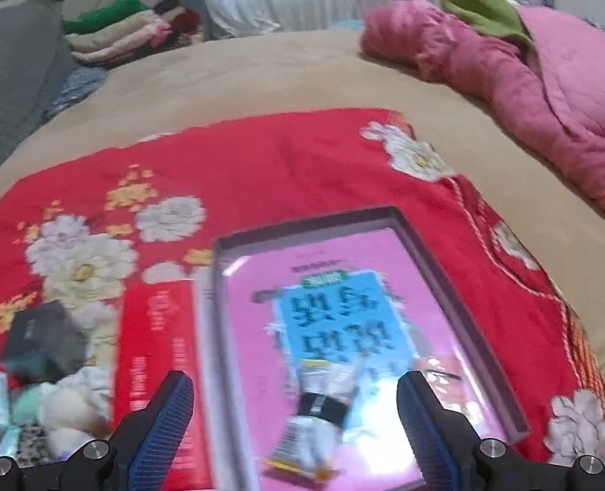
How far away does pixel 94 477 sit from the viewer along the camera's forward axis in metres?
0.058

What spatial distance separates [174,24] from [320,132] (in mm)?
1902

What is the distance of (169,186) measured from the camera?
55.5cm

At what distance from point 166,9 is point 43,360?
7.751 ft

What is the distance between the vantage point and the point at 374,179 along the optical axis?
1.645 feet

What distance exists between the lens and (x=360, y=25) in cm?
182.2

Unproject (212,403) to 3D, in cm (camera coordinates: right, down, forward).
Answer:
(-6.1, 10.6, 22.1)

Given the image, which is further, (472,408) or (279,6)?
(279,6)

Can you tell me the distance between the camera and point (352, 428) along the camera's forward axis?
10.28 inches

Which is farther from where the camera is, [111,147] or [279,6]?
[279,6]

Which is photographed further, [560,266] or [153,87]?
[153,87]

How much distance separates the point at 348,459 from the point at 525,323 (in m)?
0.229

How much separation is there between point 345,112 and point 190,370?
0.608m

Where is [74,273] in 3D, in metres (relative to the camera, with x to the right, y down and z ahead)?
(-0.314, 0.032, 0.426)

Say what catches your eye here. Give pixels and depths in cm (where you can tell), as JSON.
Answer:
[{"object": "pink tray-like box", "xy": [364, 291], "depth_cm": 36.8}, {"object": "pink quilt", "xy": [597, 116]}]

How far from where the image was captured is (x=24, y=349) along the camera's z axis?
0.270m

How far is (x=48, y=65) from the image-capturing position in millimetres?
1157

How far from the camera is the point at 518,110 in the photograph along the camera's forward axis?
0.620 metres
